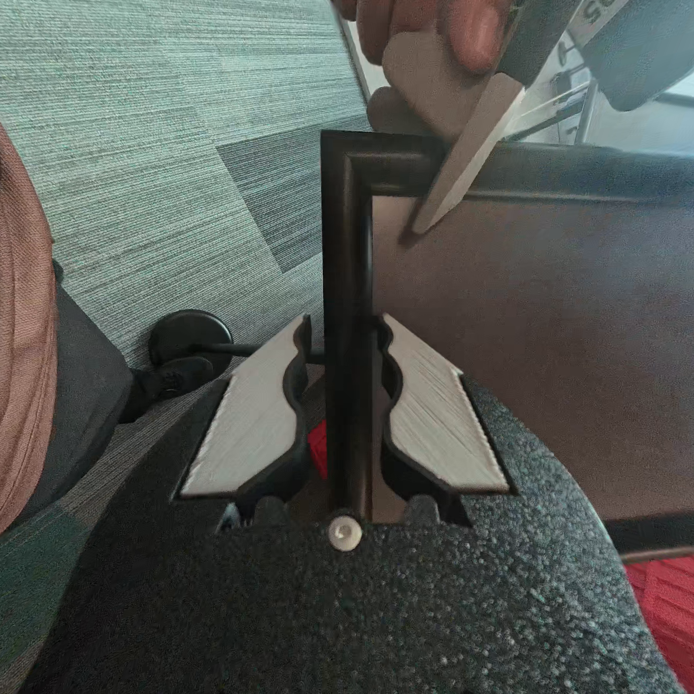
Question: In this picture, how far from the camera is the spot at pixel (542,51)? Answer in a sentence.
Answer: The camera sees the spot at pixel (542,51) at a depth of 10.9 cm.

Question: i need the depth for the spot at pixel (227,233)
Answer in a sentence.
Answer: In this image, the depth of the spot at pixel (227,233) is roughly 101.0 cm.

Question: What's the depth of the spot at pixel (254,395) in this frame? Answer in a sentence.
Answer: The z-distance from the camera to the spot at pixel (254,395) is 8.7 cm.

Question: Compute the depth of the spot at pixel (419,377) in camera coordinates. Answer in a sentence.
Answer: From the viewpoint of this photo, the spot at pixel (419,377) is 9.5 cm away.

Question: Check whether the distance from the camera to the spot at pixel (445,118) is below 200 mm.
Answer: yes

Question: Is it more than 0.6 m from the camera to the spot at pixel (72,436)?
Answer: no

